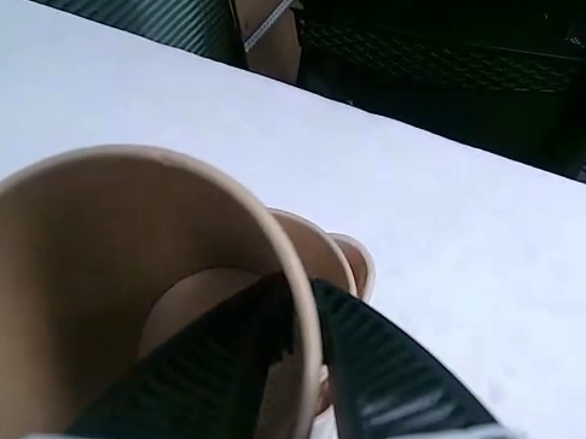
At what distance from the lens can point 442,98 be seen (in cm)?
71.2

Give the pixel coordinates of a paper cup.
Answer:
(76,275)

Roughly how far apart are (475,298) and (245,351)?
11.27 inches

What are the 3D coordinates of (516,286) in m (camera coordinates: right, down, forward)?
(0.151, 0.046, 0.363)

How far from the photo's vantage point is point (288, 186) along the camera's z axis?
1.370ft

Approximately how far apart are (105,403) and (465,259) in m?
0.322

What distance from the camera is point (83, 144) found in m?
0.452

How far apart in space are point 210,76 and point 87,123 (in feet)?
0.368

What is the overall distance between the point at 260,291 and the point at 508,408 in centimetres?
25.1

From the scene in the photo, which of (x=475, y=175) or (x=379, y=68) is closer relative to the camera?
(x=475, y=175)

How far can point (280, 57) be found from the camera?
1.599m

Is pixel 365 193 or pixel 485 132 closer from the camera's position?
pixel 365 193

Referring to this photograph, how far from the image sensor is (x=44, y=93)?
1.597ft

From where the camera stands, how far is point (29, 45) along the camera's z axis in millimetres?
525

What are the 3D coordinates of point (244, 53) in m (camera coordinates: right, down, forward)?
(-0.128, -0.443, 1.450)

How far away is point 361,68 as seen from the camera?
2.386ft

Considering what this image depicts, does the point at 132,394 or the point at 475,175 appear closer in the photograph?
the point at 132,394

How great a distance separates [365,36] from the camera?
27.25 inches
